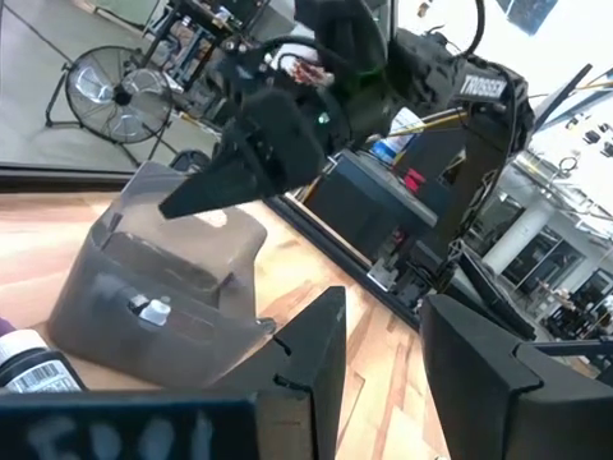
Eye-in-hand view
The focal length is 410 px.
Q: Need depth of the spot at pixel column 425, row 335 from the camera.
A. 0.095m B. 0.049m
A: A
Q: Say the depth of the spot at pixel column 95, row 344.
A. 0.284m B. 0.529m
A: A
Q: If I'm looking through this camera, how far away is the spot at pixel column 227, row 160?
A. 0.271m B. 0.578m
A: A
Q: Who's closer to the camera, the spot at pixel column 593, row 194 or the spot at pixel column 50, row 220?
A. the spot at pixel column 593, row 194 B. the spot at pixel column 50, row 220
A: B
Q: Tell me how far into the scene the spot at pixel column 90, row 90 sits, measured from the camera.
A. 1.939m B. 3.674m
A: A
Q: I want to know how far the spot at pixel column 586, row 169 is from the camera.
A. 1.927m B. 3.457m
A: B
Q: What is the Euclidean distance between the spot at pixel column 50, row 220 and the spot at pixel column 90, row 90?
A. 1.029m B. 1.821m C. 3.226m D. 0.581m
A: B
Q: What's the distance between the spot at pixel column 593, row 194 and the spot at pixel column 95, row 344?
A. 6.202m B. 4.178m
A: B
